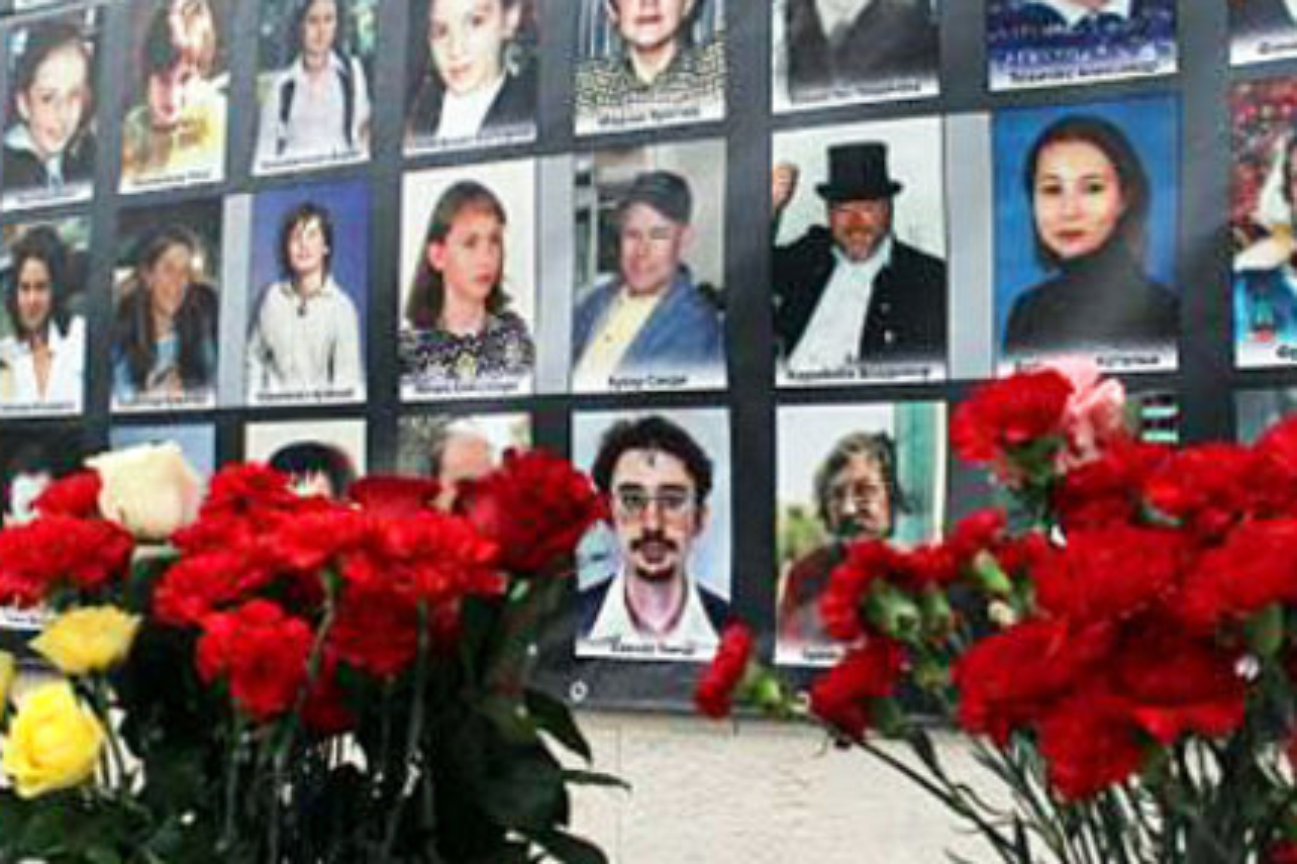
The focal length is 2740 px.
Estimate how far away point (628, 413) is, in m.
2.12
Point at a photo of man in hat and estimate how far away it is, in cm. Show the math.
Pixel: (856, 274)
Edges: (837, 147), (868, 362)
Size in the image = √((868 - 837)² + (362 - 147)²) = 217 px
Actual size ≈ 16.2 cm
Depth = focal length · actual size / size in the image = 2740 · 16.2 / 217 = 204.6 cm
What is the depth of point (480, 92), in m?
2.21
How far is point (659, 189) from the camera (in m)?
2.12
